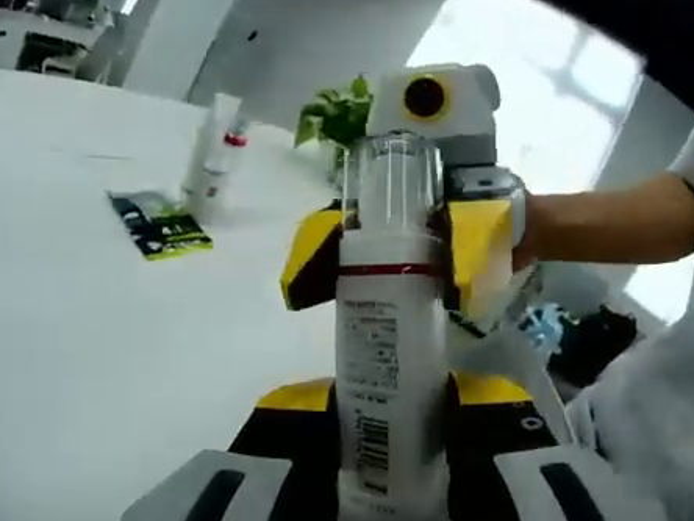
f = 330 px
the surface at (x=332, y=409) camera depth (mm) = 91
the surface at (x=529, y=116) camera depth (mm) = 1997
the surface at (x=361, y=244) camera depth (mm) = 90
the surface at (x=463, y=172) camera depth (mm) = 164
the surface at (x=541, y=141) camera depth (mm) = 1993
